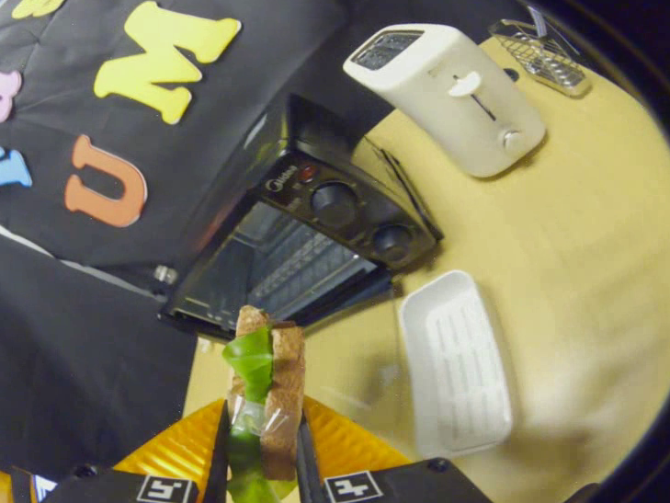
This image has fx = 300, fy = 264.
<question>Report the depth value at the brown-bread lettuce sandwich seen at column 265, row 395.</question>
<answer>The depth is 10.6 centimeters.</answer>
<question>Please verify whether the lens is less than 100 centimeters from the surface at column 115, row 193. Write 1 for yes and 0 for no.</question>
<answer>1</answer>
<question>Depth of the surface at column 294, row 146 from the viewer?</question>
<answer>That's 21.0 centimeters.</answer>
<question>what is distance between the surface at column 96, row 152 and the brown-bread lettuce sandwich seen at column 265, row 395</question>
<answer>84.8 centimeters or so.</answer>
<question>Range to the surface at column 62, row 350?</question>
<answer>74.5 centimeters from the camera.</answer>
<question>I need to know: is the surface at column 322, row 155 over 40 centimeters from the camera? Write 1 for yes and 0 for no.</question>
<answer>0</answer>
